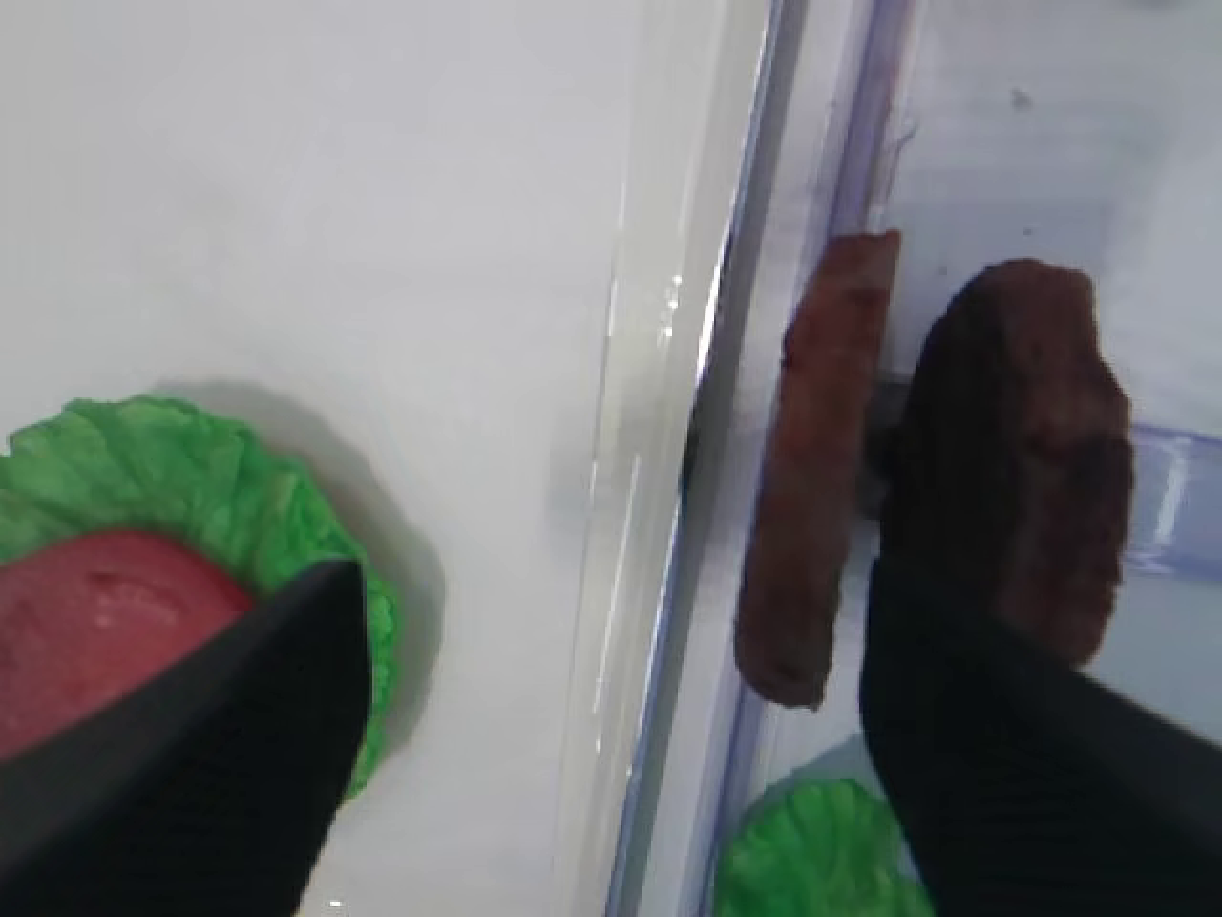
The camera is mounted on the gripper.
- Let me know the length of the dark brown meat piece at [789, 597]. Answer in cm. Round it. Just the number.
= 8
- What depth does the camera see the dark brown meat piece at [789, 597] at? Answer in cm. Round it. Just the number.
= 14
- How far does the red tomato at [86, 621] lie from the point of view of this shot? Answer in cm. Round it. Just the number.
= 22
